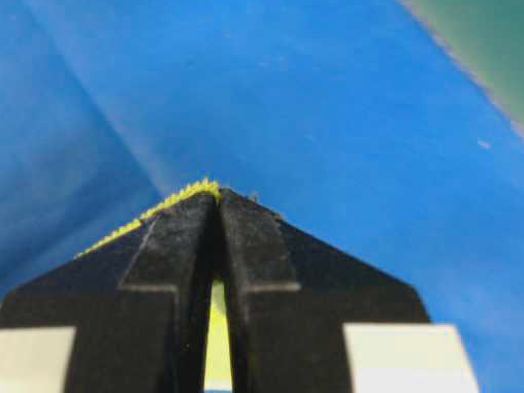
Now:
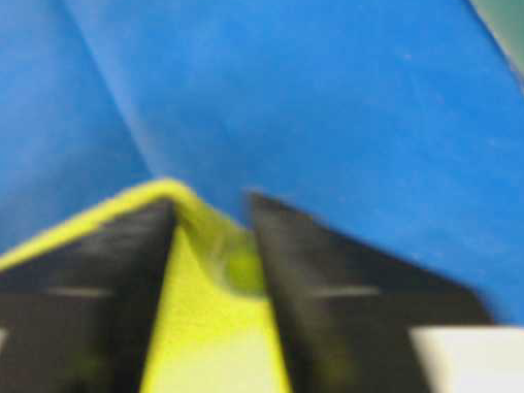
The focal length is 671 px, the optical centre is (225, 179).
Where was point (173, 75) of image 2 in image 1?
out of view
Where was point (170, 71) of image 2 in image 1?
out of view
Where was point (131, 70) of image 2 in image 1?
out of view
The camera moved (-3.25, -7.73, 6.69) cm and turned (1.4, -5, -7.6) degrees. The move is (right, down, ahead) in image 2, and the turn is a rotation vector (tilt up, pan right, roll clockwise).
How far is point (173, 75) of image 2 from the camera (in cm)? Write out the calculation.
In image 1: out of view, so can't triangulate
Estimated depth ≈ 29.8 cm
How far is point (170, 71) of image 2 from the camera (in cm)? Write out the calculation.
In image 1: out of view, so can't triangulate
Estimated depth ≈ 29.8 cm
